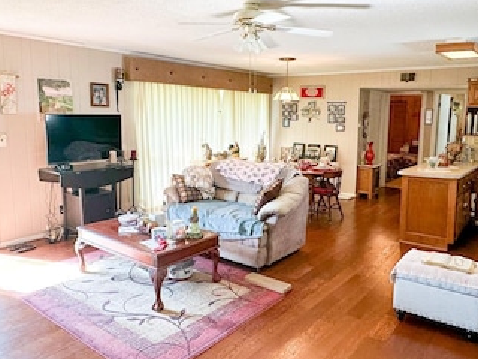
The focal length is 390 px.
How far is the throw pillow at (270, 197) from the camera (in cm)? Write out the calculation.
Endpoints: (254, 211), (282, 186)
Real size: about 38.1 cm
Apparent size = sqrt((282 - 254)^2 + (211 - 186)^2) = 38 px
Distance from the camera = focal length * real size / apparent size = 390 * 38.1 / 38 = 391.0 cm
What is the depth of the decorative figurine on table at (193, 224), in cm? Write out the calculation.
Endpoints: (192, 206), (197, 239)
Real size: about 27.4 cm
Apparent size = sqrt((197 - 192)^2 + (239 - 206)^2) = 33 px
Distance from the camera = focal length * real size / apparent size = 390 * 27.4 / 33 = 323.8 cm
